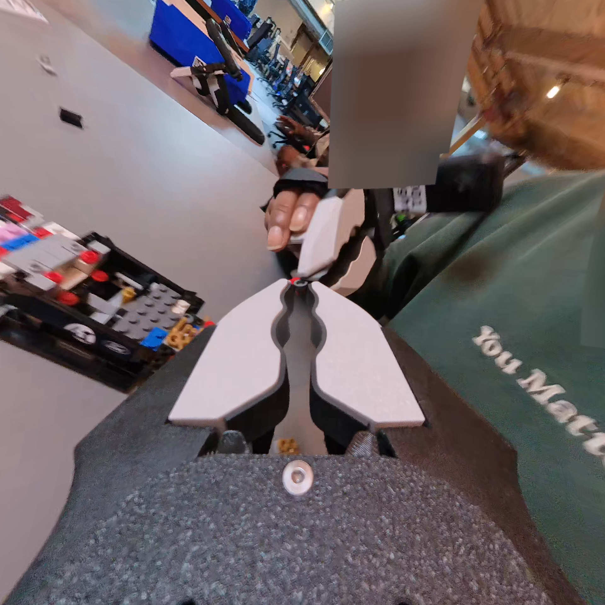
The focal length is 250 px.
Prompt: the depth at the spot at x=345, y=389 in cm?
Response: Around 7.1 cm.

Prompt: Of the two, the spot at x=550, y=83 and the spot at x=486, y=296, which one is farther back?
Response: The spot at x=550, y=83.

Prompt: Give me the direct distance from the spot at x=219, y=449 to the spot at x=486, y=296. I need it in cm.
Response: Around 29.6 cm.

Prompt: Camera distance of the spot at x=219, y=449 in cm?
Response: Around 5.7 cm.

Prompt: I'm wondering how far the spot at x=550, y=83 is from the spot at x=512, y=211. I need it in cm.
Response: Around 587.7 cm.

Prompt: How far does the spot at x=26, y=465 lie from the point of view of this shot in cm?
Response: Around 10.5 cm.

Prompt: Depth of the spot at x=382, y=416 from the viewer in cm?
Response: Around 6.4 cm.

